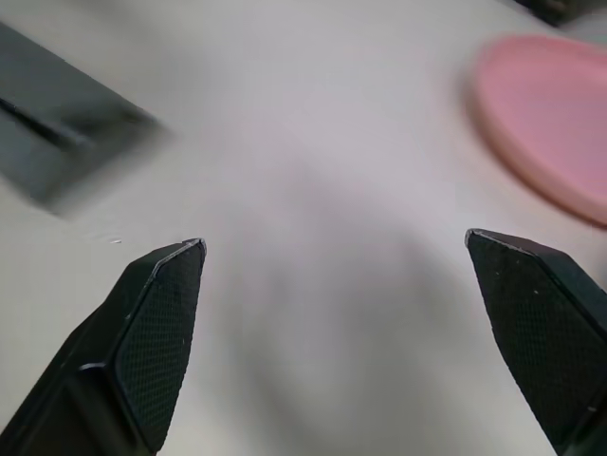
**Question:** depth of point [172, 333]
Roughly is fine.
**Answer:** Approx. 8 cm

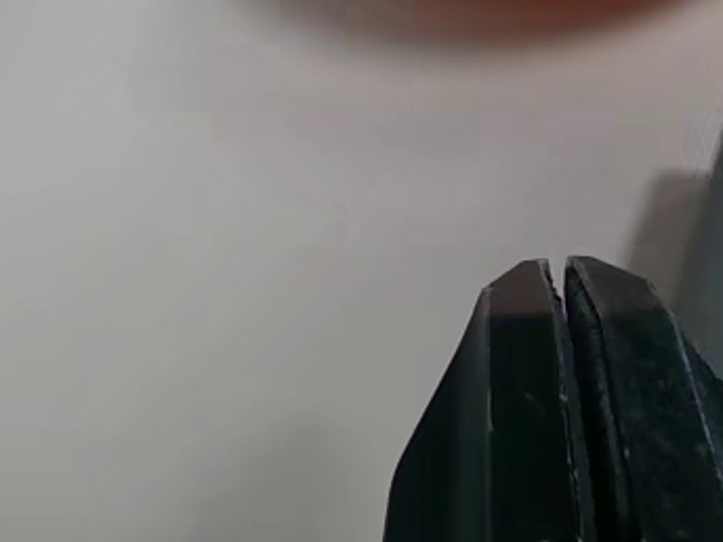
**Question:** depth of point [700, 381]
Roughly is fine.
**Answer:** Approx. 7 cm

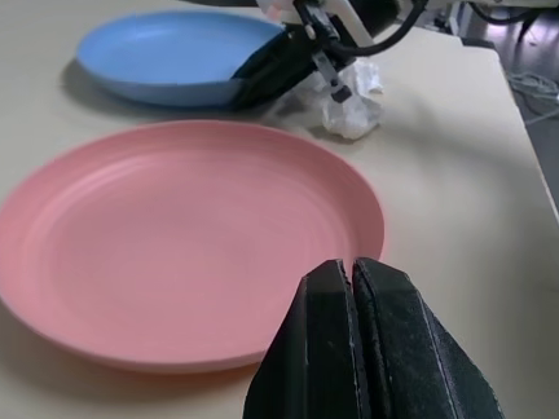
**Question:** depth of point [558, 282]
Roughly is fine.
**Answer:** Approx. 27 cm

